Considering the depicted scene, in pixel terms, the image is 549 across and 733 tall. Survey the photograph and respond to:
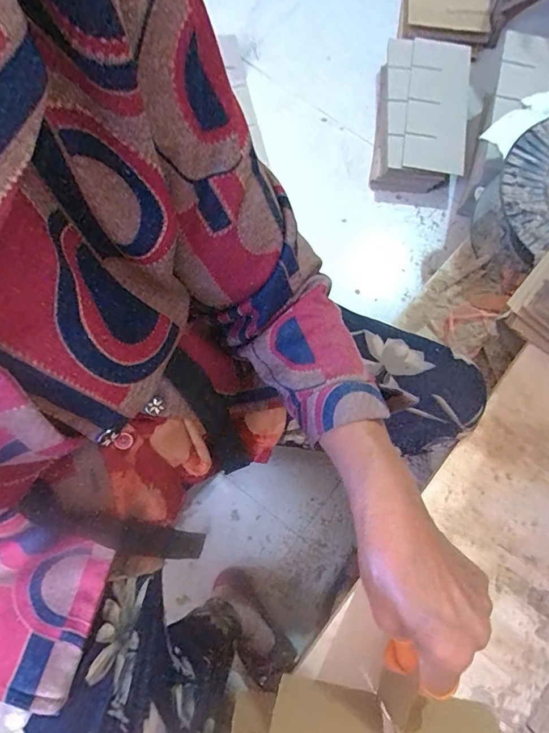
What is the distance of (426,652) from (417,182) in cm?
93.2

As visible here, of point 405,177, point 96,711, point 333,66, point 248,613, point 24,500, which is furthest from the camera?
point 333,66

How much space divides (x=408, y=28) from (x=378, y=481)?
112.9 centimetres

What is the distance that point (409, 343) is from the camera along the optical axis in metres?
0.472

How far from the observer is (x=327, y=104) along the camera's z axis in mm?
1047

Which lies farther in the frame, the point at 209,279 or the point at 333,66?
the point at 333,66

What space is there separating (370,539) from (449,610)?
0.056 meters

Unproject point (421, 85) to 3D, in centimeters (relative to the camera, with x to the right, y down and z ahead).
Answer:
(31.8, -59.1, 96.0)

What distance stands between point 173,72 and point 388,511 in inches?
9.58

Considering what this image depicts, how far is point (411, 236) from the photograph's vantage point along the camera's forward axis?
0.952m

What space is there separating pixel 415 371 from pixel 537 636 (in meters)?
0.325

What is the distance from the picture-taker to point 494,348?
593 mm

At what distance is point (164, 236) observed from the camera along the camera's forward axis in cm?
22.9

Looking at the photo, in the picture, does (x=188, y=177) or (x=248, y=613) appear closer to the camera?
(x=188, y=177)

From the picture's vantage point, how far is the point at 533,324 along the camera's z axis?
1.673 feet

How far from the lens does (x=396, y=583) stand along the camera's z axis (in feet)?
0.761

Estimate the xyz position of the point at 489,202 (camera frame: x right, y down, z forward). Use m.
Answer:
(0.344, -0.256, 0.686)

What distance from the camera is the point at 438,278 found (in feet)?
2.192

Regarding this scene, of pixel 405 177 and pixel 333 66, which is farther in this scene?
pixel 333 66

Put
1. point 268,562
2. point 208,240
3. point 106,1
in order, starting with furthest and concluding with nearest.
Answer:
point 268,562
point 208,240
point 106,1

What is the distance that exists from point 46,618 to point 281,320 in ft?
1.050

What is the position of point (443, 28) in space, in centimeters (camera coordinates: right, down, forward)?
(38.0, -74.1, 100.8)

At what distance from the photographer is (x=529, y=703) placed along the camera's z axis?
15.85 inches
